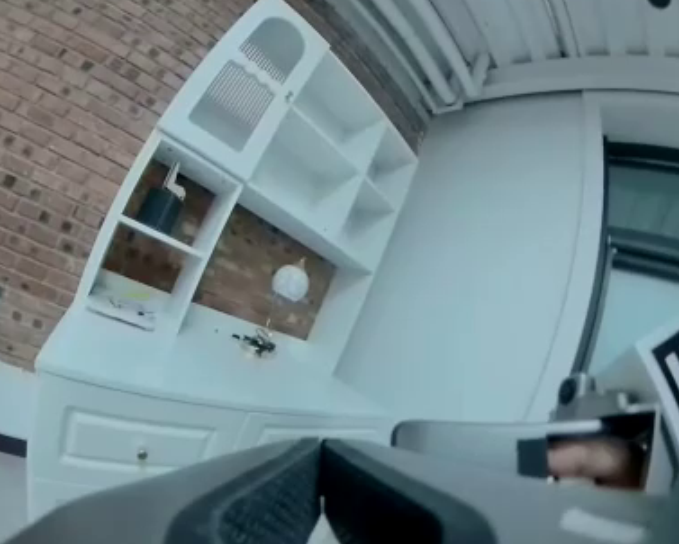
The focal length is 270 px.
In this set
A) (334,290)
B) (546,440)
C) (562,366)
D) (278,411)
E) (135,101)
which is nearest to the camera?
(546,440)

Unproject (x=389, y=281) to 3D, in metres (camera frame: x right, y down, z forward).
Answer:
(0.281, 0.053, 1.506)

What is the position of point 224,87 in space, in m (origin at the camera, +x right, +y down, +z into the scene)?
(-0.326, -0.557, 0.694)

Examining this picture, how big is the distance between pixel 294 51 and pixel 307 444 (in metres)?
1.145

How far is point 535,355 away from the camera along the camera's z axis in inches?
36.69

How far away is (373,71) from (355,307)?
1.423 meters

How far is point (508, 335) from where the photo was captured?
40.50 inches

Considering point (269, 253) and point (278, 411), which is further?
point (269, 253)

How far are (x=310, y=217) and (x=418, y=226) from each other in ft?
2.231

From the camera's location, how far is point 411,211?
1.631 meters

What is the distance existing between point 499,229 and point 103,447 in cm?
159.6

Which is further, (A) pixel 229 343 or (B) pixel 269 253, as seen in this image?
(B) pixel 269 253

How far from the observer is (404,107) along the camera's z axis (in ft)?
5.664

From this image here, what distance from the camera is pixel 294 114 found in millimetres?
887

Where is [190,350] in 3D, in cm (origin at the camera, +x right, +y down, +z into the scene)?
(-39.7, 20.4, 63.8)

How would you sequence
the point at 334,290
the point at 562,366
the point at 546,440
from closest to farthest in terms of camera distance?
the point at 546,440 → the point at 562,366 → the point at 334,290

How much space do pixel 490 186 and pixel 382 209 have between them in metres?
0.629

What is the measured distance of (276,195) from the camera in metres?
1.125

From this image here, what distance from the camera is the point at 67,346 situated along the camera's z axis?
32.3 cm

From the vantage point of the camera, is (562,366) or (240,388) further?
(562,366)

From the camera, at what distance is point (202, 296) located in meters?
1.025

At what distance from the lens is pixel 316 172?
1227 millimetres

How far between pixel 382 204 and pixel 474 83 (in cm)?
105.2
